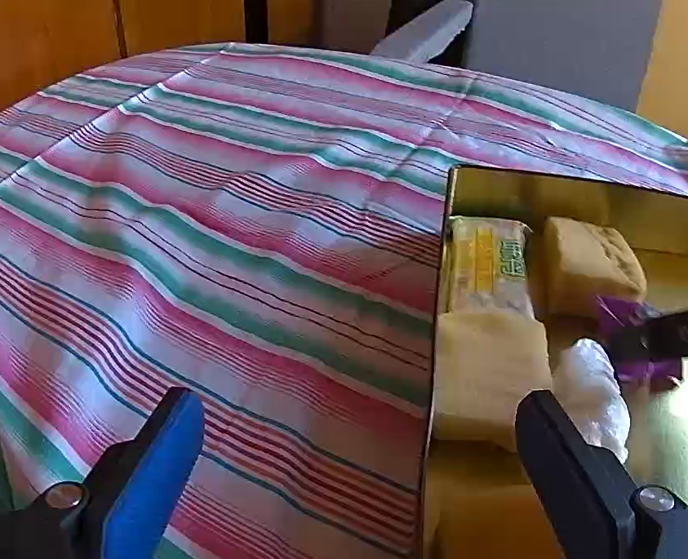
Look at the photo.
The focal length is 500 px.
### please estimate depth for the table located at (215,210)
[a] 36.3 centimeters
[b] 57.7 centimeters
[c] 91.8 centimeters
a

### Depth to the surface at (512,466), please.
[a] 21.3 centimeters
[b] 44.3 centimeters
a

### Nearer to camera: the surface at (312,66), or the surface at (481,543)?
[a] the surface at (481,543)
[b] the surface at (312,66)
a

